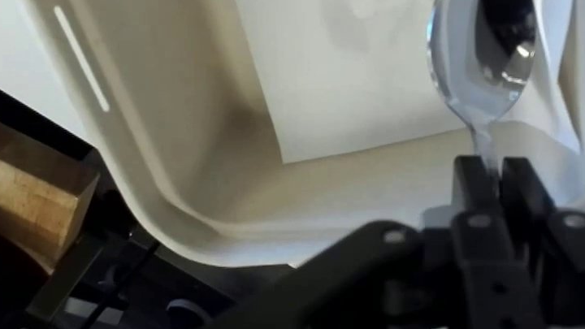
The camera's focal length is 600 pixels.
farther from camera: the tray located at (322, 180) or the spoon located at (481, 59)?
the tray
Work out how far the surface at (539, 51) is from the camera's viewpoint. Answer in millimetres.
172 millimeters
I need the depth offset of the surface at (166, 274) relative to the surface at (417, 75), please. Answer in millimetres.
1517 millimeters
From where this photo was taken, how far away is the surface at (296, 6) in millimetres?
202 millimeters
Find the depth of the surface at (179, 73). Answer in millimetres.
218 millimeters
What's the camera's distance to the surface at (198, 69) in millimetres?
221 millimeters
